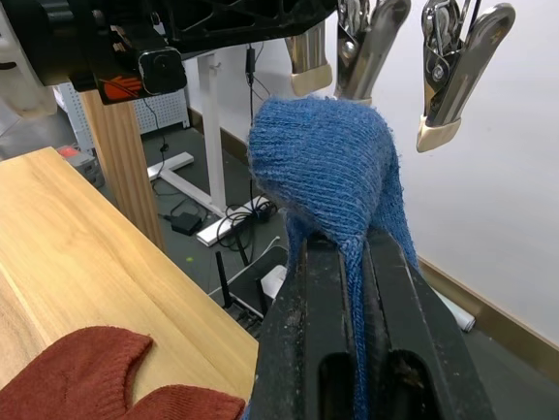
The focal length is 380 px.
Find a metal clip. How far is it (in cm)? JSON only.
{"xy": [311, 76], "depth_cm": 19.1}
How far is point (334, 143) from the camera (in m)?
0.087
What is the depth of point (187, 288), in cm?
31.1
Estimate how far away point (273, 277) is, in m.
1.052
